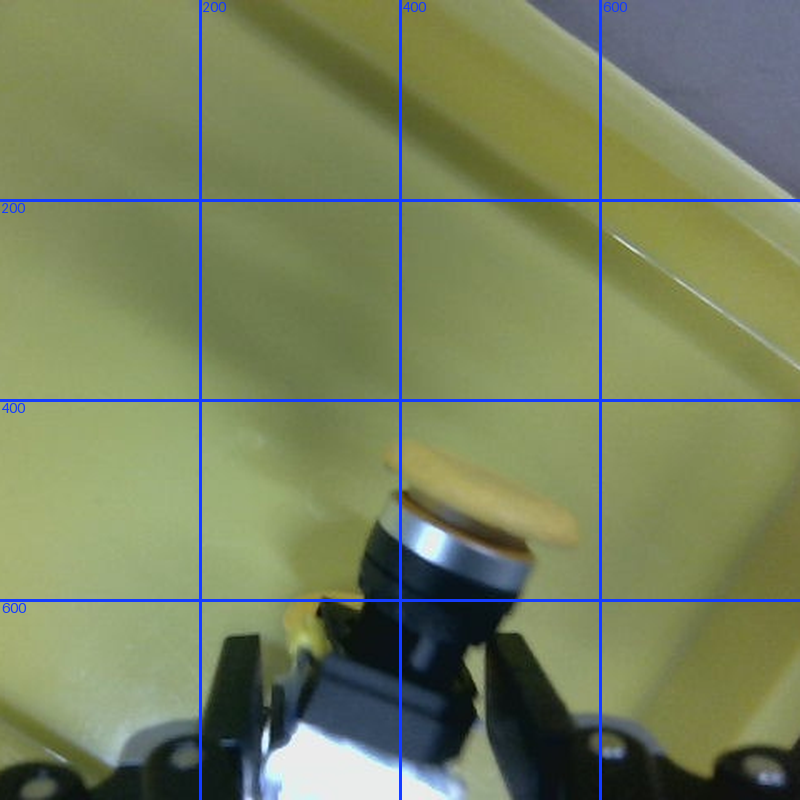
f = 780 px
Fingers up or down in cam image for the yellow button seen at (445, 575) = up
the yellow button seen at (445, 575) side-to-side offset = 11 mm to the right
